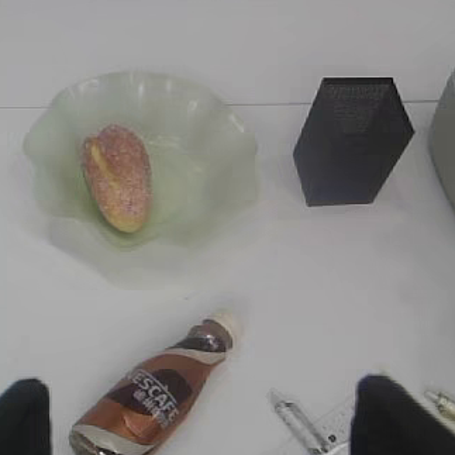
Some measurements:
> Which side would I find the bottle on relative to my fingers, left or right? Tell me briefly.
In this image, the bottle sits on the gripper's left.
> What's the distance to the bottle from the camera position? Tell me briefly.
The bottle is at a depth of 51.4 centimetres.
